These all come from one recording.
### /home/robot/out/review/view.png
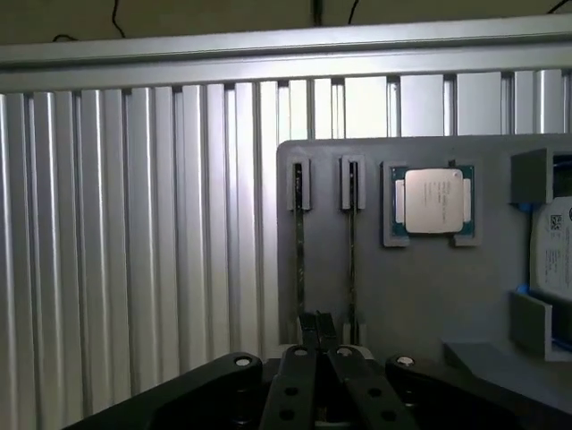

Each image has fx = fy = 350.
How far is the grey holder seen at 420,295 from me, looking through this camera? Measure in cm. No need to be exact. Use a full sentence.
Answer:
The image puts the grey holder seen at 420,295 at a depth of 25cm.
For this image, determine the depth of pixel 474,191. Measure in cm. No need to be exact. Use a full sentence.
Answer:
The image puts pixel 474,191 at a depth of 23cm.
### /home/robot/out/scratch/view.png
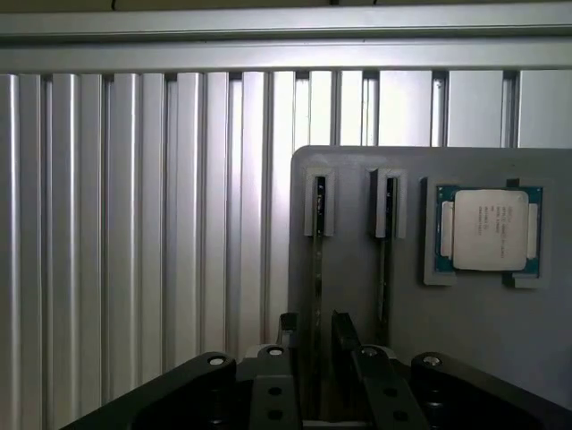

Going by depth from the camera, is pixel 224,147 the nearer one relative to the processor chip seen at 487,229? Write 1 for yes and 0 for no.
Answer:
0
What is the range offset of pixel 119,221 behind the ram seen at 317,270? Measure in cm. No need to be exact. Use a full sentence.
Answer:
Behind the ram seen at 317,270, at a greater camera distance, sits pixel 119,221, by 3cm.
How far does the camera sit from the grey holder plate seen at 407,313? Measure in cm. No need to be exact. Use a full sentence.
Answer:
The range from the camera to the grey holder plate seen at 407,313 is 20cm.
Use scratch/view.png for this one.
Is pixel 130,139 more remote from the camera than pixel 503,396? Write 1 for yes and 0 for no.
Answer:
1
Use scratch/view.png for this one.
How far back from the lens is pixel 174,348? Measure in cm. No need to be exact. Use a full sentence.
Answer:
Pixel 174,348 sits 22cm from the camera.
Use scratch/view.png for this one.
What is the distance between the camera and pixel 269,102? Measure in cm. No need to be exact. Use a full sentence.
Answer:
Along the camera's viewing axis, pixel 269,102 is 21cm out.
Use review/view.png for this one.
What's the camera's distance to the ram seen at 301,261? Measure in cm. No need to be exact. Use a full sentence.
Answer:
The estimated depth of the ram seen at 301,261 from the camera is 25cm.
